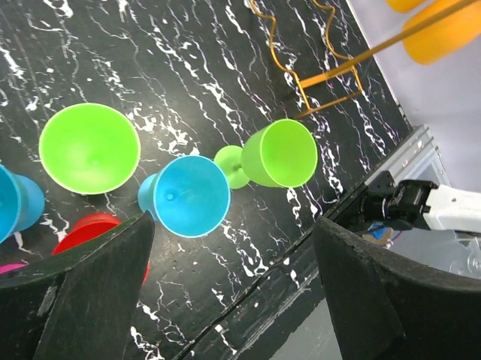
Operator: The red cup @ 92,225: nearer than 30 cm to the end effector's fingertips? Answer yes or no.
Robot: yes
